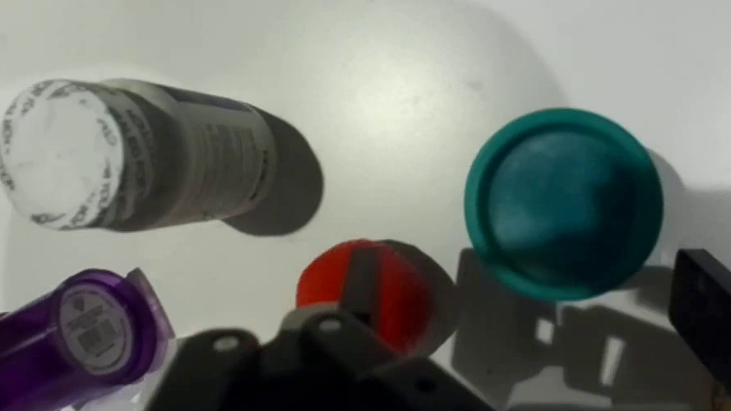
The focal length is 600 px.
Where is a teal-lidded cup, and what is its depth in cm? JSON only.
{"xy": [562, 204], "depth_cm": 15.8}
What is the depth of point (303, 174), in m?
0.233
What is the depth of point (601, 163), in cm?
15.6
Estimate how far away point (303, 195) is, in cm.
23.3
